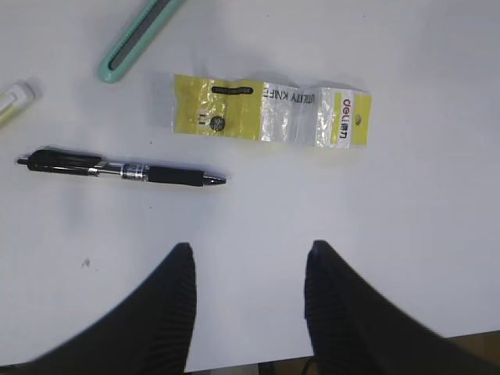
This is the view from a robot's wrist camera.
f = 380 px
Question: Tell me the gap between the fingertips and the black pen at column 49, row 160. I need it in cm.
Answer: 20cm

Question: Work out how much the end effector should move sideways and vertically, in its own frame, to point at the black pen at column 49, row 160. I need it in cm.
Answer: Left: 13cm, down: 3cm

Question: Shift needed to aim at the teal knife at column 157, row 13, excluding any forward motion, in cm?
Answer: Left: 6cm, up: 6cm

